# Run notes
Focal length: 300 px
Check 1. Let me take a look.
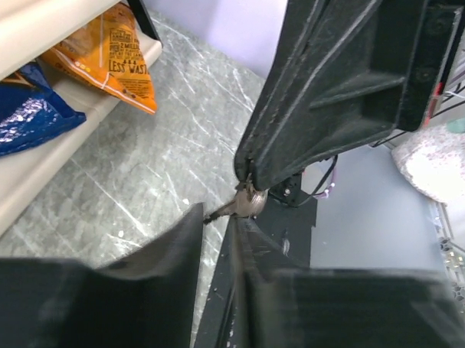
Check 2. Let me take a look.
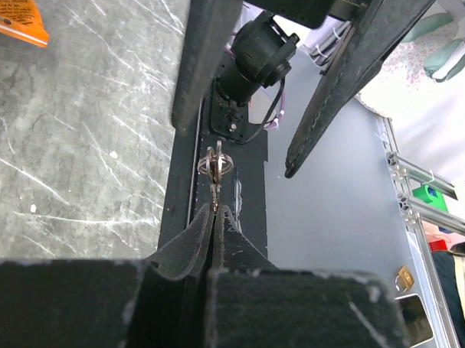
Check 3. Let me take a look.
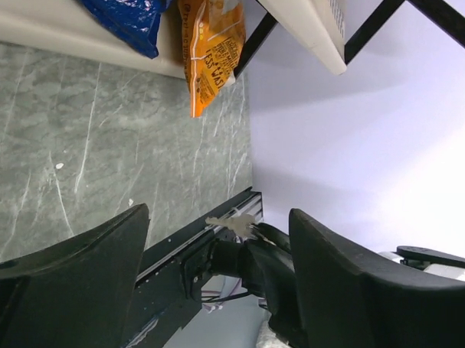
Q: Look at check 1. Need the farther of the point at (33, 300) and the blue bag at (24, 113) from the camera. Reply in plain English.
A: Of the point at (33, 300) and the blue bag at (24, 113), the more distant from the viewpoint is the blue bag at (24, 113).
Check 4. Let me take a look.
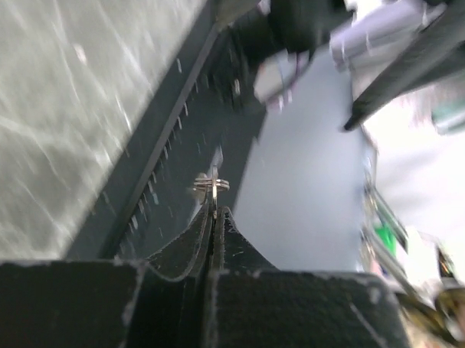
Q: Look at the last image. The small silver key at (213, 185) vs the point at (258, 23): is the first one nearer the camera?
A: Yes
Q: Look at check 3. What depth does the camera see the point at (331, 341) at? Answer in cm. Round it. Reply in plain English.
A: Looking through the camera, the point at (331, 341) is about 8 centimetres away.
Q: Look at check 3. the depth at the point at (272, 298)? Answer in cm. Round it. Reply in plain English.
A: The point at (272, 298) lies at roughly 19 centimetres from the camera.
